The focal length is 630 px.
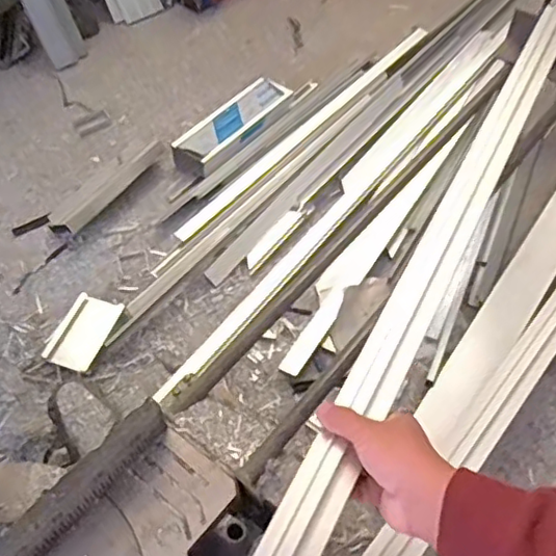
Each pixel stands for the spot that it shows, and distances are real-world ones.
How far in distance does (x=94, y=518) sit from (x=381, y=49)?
1.02 metres

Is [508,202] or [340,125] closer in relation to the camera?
[508,202]

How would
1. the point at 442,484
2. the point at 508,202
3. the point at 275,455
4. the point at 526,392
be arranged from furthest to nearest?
1. the point at 508,202
2. the point at 526,392
3. the point at 275,455
4. the point at 442,484

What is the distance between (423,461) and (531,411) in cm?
40.9

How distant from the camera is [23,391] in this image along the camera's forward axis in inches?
32.31

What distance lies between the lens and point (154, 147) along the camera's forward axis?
1.07 metres

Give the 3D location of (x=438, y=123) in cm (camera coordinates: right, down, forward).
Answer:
(26.9, -26.0, 108.9)

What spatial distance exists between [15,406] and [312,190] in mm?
556

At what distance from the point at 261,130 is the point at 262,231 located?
21.0cm

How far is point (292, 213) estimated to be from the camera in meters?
1.01

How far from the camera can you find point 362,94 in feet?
3.83

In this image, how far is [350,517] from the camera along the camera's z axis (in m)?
0.74

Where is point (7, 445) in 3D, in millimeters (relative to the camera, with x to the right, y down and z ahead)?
(-339, 210, 774)

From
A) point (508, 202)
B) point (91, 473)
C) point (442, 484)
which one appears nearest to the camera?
point (442, 484)

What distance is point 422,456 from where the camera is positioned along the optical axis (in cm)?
48.1

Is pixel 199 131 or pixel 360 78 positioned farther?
pixel 360 78

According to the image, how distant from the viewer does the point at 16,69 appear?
4.142 feet

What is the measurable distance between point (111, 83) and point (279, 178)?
417 millimetres

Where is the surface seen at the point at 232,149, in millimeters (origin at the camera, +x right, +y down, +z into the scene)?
(-77, -215, 1068)

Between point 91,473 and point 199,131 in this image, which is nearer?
point 91,473

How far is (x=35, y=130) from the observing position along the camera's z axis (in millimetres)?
1154

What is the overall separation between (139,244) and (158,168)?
169 mm

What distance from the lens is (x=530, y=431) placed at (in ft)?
2.64
